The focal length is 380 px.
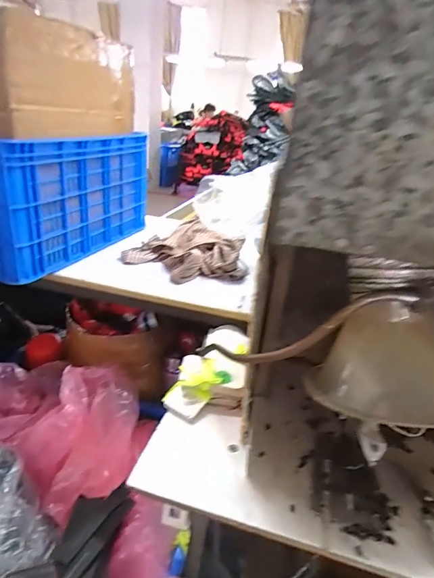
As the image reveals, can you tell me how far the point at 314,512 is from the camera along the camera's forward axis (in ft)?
1.70

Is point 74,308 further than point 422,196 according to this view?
Yes

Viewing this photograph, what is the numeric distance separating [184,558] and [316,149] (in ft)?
2.42

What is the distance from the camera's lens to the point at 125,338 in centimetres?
102.6

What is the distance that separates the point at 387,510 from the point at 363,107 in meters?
0.52

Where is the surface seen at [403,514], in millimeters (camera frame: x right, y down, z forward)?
(260, 313, 523)

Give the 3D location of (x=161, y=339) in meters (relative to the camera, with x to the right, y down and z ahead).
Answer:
(-0.154, 0.141, 1.042)

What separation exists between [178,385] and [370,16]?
0.58m

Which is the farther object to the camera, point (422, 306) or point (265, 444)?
point (265, 444)

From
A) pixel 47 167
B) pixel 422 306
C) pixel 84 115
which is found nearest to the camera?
pixel 422 306

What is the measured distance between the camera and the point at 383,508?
1.740 feet

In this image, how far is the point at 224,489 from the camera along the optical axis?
0.54 meters

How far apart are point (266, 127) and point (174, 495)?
2.28 metres

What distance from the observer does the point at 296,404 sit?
703mm

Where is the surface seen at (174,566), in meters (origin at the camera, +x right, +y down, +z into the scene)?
(-0.079, 0.512, 0.693)

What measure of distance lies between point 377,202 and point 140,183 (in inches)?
38.45

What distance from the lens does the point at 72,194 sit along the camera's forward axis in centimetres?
91.5

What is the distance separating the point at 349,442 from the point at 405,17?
1.928ft

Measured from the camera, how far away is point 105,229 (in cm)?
107.5

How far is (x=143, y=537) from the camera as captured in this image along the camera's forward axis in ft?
2.21

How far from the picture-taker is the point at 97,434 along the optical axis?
853mm

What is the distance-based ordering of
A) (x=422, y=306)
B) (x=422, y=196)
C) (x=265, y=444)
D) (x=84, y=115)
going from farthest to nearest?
1. (x=84, y=115)
2. (x=265, y=444)
3. (x=422, y=306)
4. (x=422, y=196)
